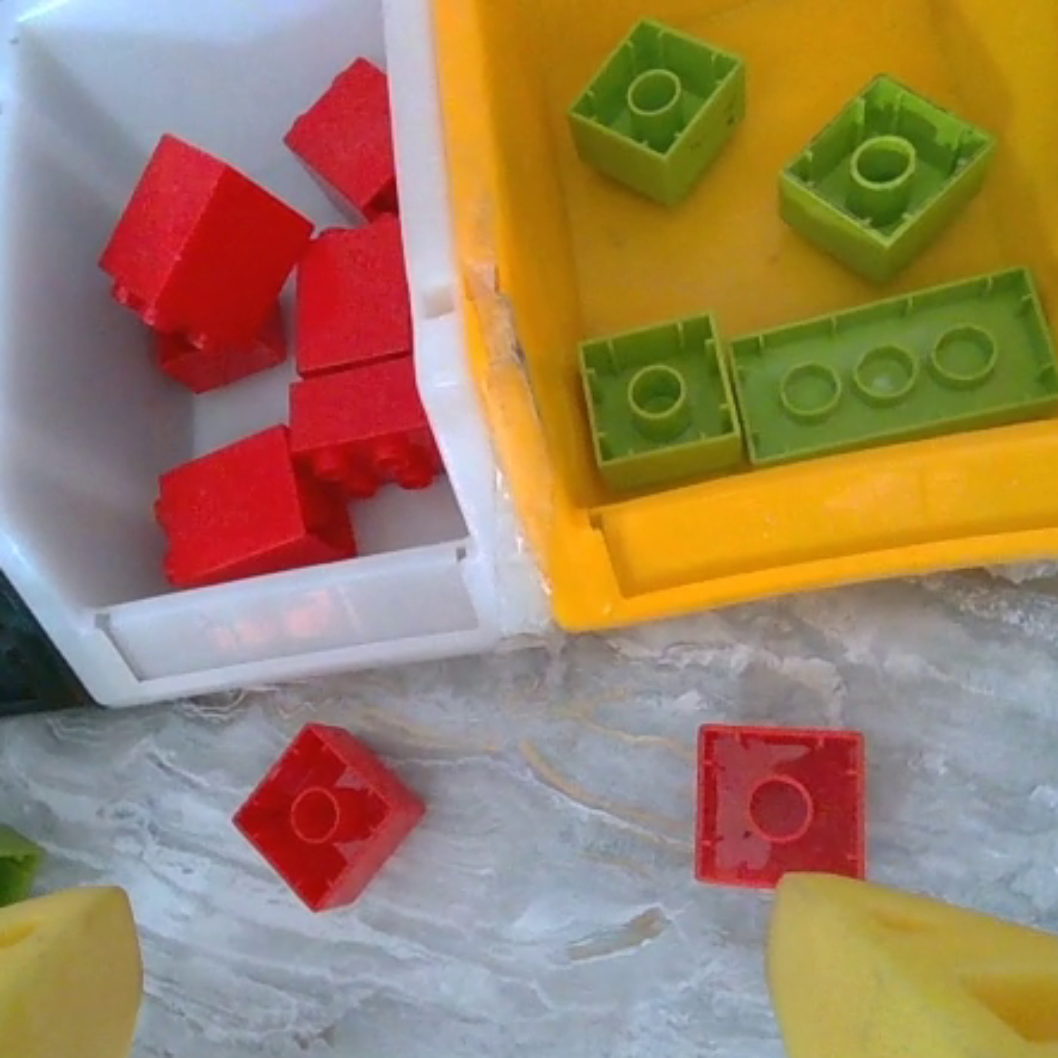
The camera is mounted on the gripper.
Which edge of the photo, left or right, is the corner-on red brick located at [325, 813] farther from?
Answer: Right
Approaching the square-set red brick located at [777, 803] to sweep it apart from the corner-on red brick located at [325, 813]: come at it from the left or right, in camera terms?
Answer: Left
